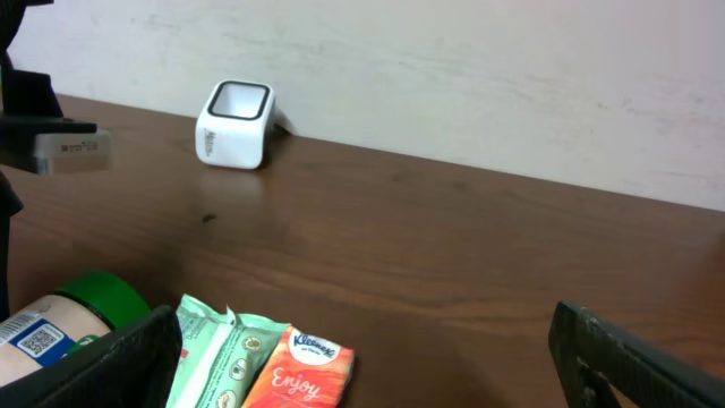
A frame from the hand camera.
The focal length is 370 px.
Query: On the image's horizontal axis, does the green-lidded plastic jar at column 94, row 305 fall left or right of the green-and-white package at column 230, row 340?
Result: Left.
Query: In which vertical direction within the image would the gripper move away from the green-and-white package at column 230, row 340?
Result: Up.
